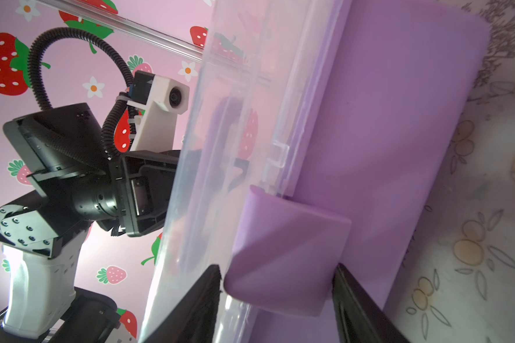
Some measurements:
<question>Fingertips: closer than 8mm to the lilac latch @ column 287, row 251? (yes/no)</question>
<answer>No</answer>
